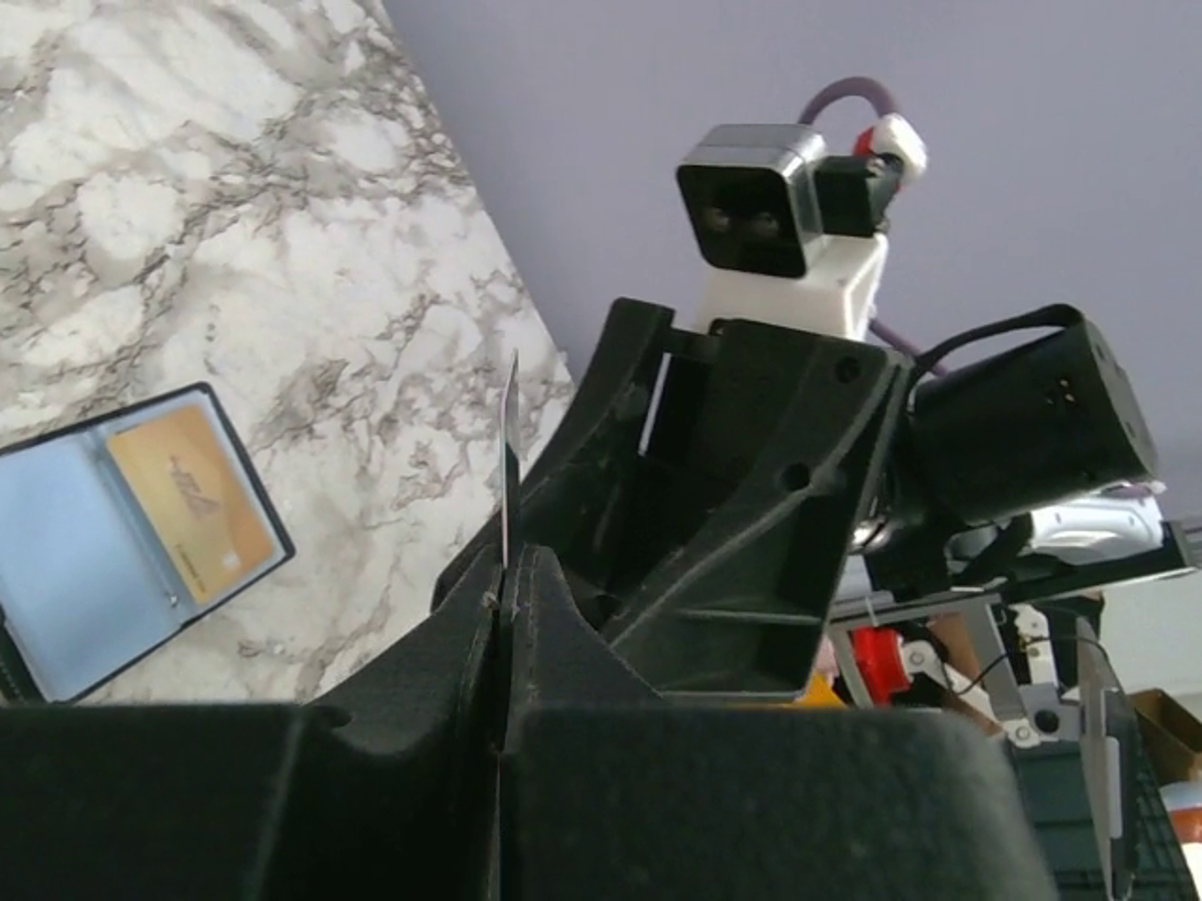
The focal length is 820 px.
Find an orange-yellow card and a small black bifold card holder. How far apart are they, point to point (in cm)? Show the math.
Orange-yellow card: pixel (169, 455), depth ≈ 38.1 cm
Small black bifold card holder: pixel (96, 530), depth ≈ 34.1 cm
Difference across the image ≈ 3.4 cm
Depth difference = 38.1 - 34.1 = 4.0 cm
Straight-line distance = √(difference across the image² + depth difference²) = √(3.4² + 4.0²) = 5.2 cm
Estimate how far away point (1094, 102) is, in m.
0.617
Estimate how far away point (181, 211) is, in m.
0.443
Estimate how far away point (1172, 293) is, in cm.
66.7
